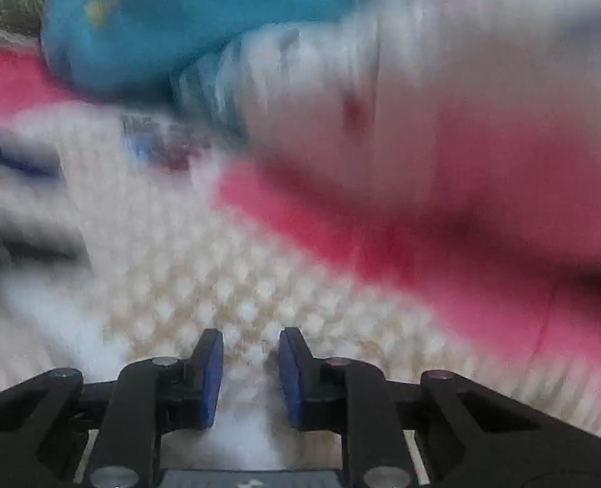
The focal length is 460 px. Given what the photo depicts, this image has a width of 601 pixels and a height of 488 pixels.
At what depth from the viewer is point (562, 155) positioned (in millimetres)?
225

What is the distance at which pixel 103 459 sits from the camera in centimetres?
5.9

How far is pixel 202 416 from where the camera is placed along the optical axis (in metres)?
0.092

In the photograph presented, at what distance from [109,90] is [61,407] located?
40.0 cm

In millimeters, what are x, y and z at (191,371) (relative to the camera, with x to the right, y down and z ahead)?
(-25, 30, 103)

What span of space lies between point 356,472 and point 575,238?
0.817 ft

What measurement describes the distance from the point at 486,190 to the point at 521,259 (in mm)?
56

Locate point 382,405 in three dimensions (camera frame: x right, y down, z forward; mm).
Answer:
(16, 30, 81)

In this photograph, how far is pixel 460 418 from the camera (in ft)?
0.245

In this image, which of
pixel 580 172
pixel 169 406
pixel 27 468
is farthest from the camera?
pixel 580 172

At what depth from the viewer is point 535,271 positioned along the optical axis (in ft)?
0.905

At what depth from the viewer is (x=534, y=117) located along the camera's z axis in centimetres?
22.2

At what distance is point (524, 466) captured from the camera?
59mm

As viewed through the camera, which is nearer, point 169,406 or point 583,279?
point 169,406

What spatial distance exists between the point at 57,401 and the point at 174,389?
0.089 ft

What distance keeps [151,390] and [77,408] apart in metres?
0.016

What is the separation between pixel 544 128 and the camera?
0.222 metres

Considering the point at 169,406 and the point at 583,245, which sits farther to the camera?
the point at 583,245

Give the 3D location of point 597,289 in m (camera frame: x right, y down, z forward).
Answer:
(0.204, 0.028, 0.269)

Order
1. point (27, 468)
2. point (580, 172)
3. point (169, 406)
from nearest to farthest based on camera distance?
point (27, 468)
point (169, 406)
point (580, 172)

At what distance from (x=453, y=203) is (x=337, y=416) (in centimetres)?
20.5

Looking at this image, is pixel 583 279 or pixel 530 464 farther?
pixel 583 279

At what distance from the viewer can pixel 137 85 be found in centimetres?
39.5
